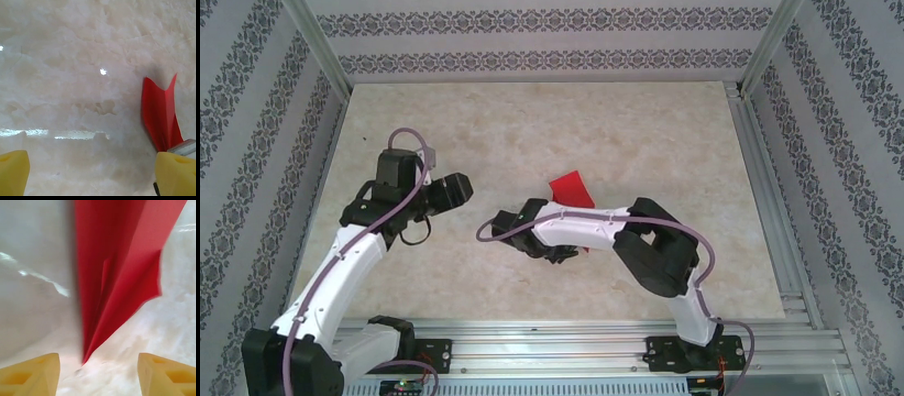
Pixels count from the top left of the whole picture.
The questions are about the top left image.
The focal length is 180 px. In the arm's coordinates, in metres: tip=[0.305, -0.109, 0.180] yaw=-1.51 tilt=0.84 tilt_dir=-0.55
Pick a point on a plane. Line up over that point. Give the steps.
Plane: pixel (159, 116)
Where the gripper would land: (22, 141)
Error right in the image ≈ 0.252 m
Error up in the image ≈ 0.045 m
Image right, in the arm's axes = (cos(yaw), sin(yaw)) = (cos(-1.51), sin(-1.51)) = (0.061, -0.998)
Image up, in the arm's axes = (-sin(yaw), cos(yaw)) = (0.998, 0.061)
Move = error right × image right + error up × image up = 0.252 × (0.061, -0.998) + 0.045 × (0.998, 0.061) = (0.060, -0.249) m
Goal = tip + move = (0.305, -0.109) + (0.060, -0.249) = (0.365, -0.358) m
Length of the move = √(0.060² + (-0.249)²) = 0.256 m
Lined up before the move (within 0.02 m)? 0.256 ≥ 0.02, so no
